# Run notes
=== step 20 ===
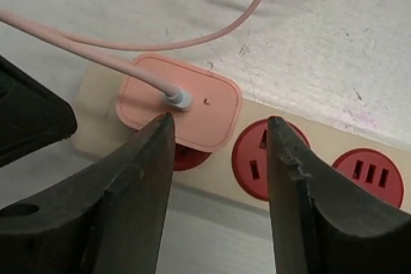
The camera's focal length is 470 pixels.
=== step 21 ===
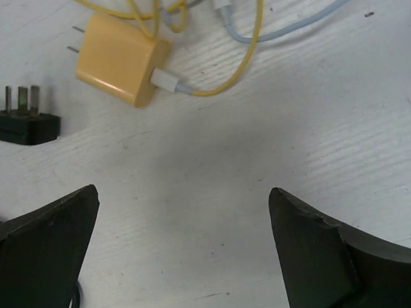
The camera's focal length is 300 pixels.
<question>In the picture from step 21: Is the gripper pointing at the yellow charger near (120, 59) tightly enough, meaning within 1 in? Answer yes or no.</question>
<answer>no</answer>
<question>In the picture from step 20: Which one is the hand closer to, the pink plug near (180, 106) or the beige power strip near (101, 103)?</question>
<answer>the pink plug</answer>
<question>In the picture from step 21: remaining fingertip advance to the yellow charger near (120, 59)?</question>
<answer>2.8 in</answer>
